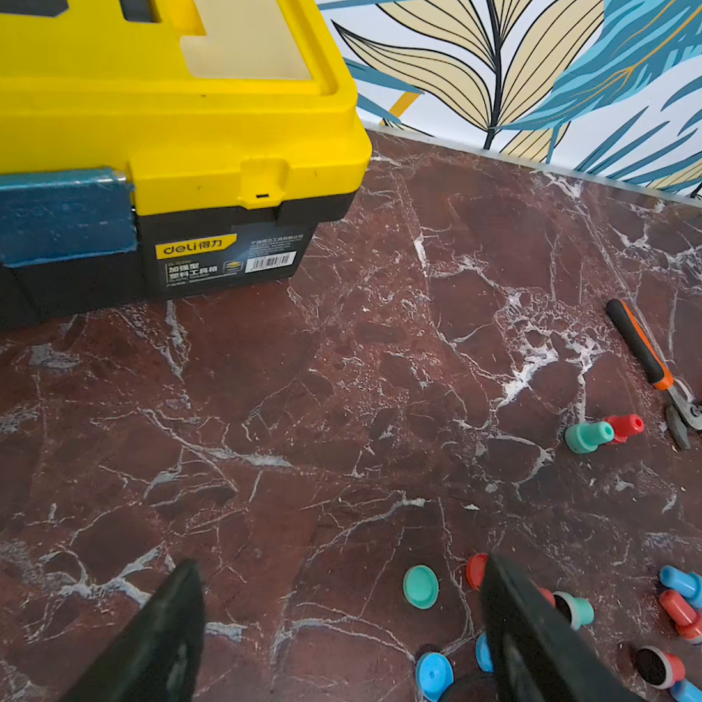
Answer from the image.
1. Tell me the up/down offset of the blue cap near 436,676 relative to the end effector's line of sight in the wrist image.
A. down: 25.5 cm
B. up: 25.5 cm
A
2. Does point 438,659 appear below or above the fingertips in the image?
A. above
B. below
B
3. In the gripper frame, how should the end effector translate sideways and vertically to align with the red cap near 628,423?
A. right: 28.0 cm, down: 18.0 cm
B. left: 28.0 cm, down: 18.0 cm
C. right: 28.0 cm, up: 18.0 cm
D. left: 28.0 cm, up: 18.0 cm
A
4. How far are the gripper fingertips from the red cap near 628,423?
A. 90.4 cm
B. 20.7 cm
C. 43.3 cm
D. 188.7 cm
C
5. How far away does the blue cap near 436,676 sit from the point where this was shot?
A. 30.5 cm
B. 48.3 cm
A
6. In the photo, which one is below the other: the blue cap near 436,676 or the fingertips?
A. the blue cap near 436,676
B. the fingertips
A
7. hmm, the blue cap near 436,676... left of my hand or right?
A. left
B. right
B
